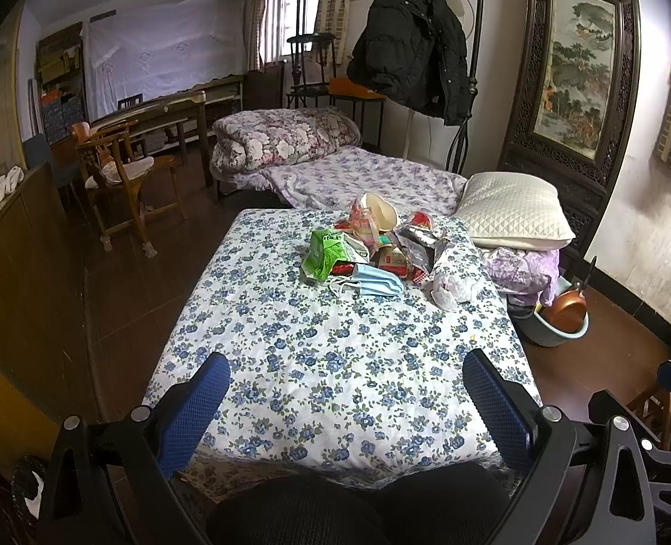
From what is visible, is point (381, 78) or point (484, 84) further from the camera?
point (484, 84)

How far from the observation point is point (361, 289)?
16.05 inches

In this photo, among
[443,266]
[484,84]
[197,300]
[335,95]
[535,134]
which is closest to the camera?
[197,300]

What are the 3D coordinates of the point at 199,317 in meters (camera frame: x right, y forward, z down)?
(-0.194, 0.370, 0.063)

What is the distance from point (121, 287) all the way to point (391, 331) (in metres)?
1.344

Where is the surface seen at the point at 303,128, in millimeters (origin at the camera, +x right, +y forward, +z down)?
(-181, 1409, -781)

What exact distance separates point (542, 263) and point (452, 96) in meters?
0.908

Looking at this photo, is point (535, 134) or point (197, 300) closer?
point (197, 300)

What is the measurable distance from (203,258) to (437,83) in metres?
1.391

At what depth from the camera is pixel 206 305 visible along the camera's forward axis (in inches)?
15.27

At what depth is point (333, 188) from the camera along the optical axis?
1071 millimetres

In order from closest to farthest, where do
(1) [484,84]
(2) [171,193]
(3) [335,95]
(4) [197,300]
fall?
(4) [197,300] < (1) [484,84] < (3) [335,95] < (2) [171,193]

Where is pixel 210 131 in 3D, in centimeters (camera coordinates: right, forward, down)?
(-140.8, 269.3, -156.8)

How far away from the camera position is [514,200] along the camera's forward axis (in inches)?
29.08

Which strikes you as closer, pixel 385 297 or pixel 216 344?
pixel 216 344

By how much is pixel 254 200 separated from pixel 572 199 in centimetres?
182.2

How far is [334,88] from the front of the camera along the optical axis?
1.641 metres

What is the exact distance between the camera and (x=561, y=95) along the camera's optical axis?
2.583ft

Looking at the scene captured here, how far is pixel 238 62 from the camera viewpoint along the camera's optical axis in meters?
2.613

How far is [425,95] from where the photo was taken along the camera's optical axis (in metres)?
1.101

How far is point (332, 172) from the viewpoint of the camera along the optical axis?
134.8 cm

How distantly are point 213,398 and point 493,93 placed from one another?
1.669 metres

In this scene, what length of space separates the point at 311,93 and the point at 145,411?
7.210 ft
